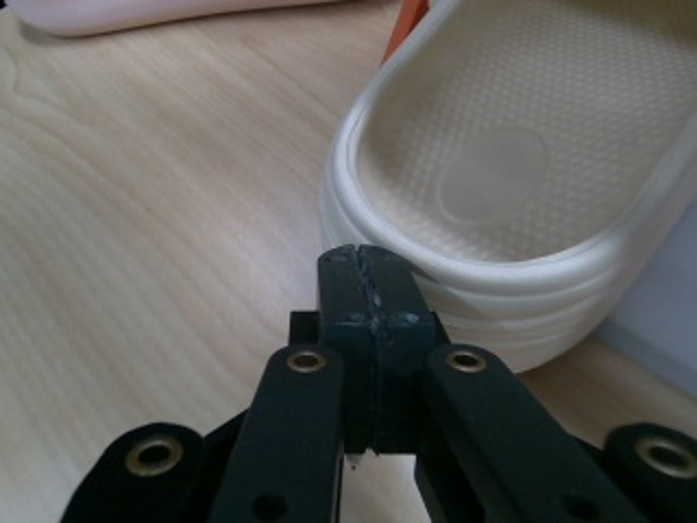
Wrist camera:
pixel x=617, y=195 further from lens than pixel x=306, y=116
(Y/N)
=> N
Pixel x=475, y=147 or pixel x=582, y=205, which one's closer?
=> pixel x=582, y=205
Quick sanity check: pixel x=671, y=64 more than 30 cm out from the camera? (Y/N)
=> N
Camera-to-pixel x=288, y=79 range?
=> around 22.7 cm
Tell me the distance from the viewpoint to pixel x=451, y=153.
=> around 14.8 cm
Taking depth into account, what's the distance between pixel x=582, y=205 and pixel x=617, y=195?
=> around 0.8 cm
